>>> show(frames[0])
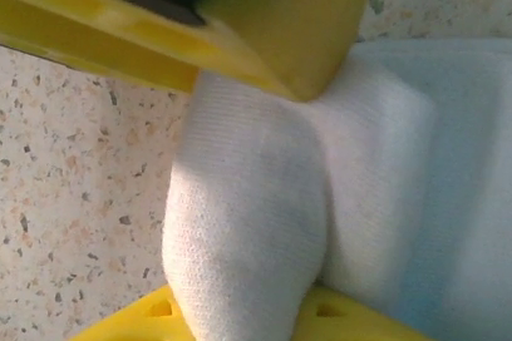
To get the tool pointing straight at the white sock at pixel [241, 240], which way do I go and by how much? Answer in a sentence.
0.002 m left and 0.026 m up should do it.
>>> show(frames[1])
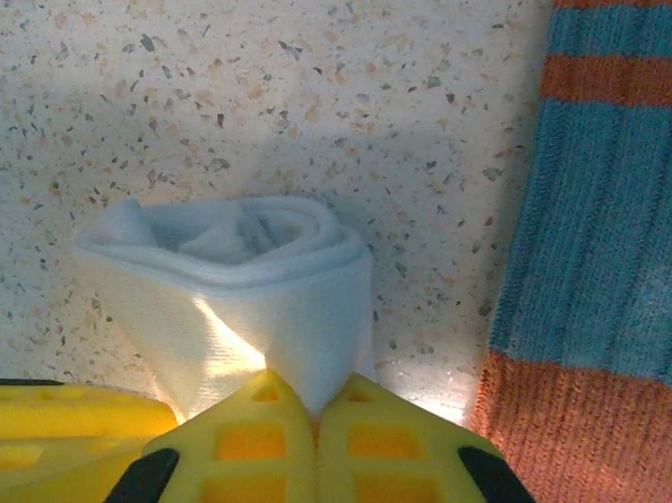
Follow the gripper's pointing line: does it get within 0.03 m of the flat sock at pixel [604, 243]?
No
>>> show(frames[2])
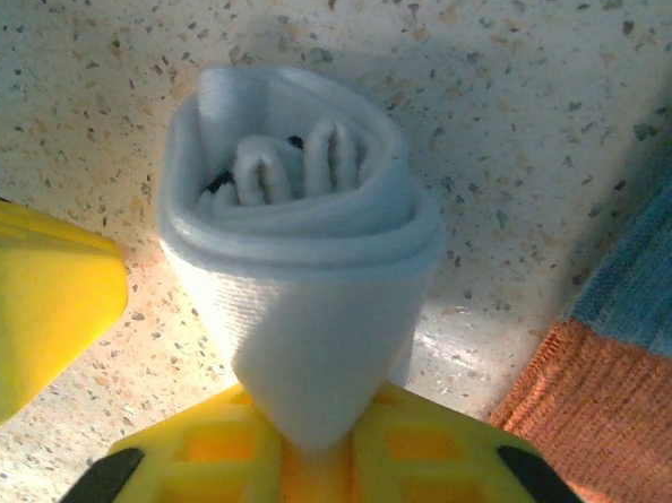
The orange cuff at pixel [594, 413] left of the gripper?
No
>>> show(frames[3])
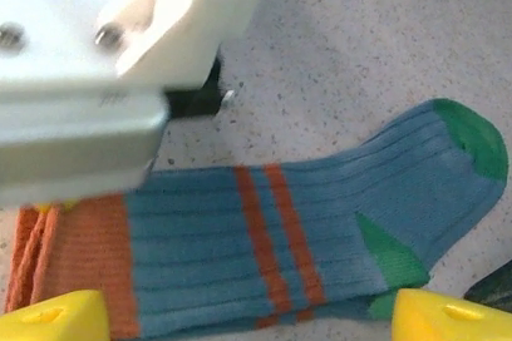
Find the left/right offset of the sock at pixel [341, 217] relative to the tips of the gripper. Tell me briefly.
Should be 0.053 m right.
